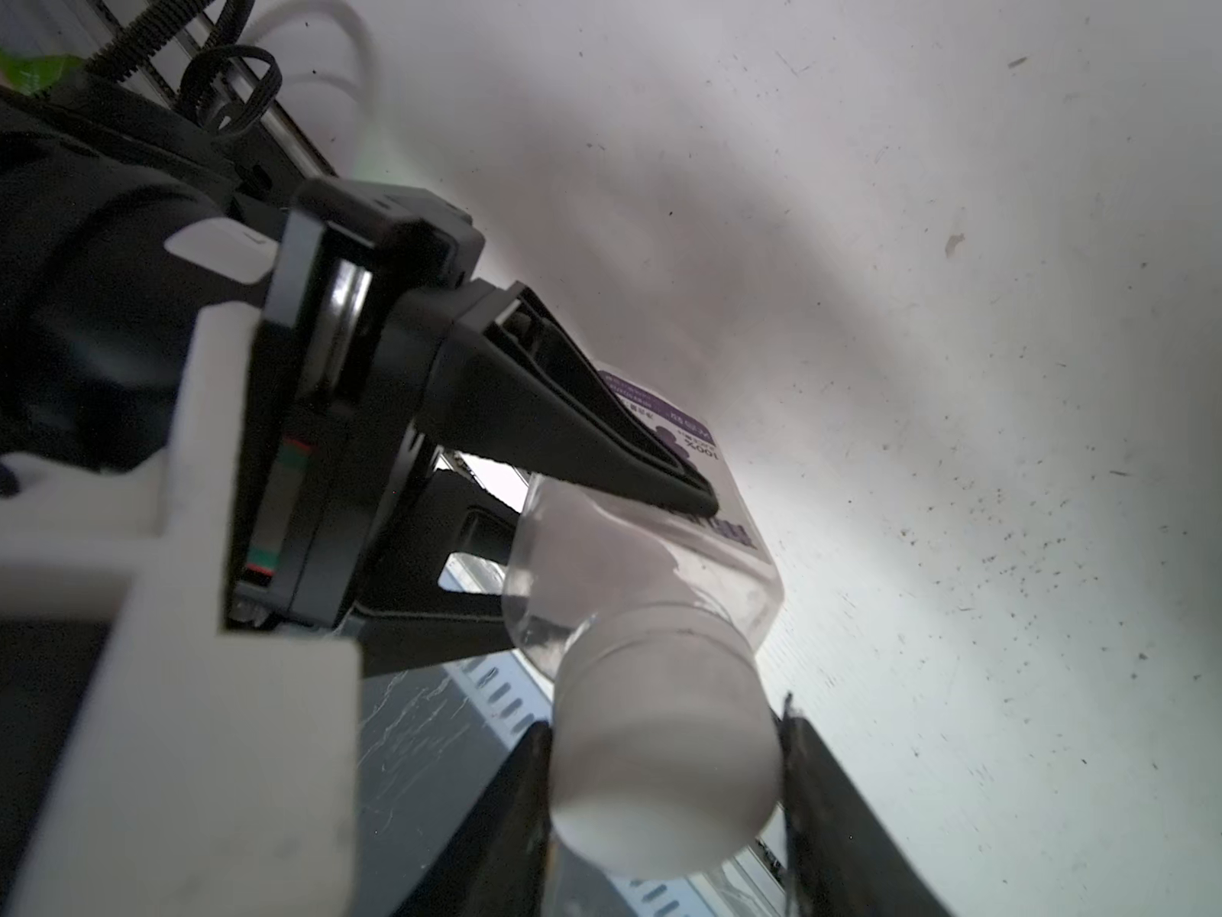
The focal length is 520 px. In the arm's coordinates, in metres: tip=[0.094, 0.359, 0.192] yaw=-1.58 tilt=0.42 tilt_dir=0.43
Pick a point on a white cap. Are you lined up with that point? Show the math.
White cap: pixel (667, 750)
Going straight down, the gripper lands at: (673, 745)
Gap right in the picture ~ 0.002 m
Gap up in the picture ~ 0.008 m
Picture right, in the arm's axes = (cos(yaw), sin(yaw)) = (cos(-1.58), sin(-1.58)) = (-0.009, -1.000)
Picture up, in the arm's axes = (-sin(yaw), cos(yaw)) = (1.000, -0.009)
Move = gap right * picture right + gap up * picture up = 0.002 * (-0.009, -1.000) + 0.008 * (1.000, -0.009) = (0.008, -0.002) m
Goal = tip + move = (0.094, 0.359) + (0.008, -0.002) = (0.102, 0.357) m
Distance to move = sqrt(0.008**2 + (-0.002)**2) = 0.008 m
Lined up (within 0.02 m)? 0.008 < 0.02, so yes
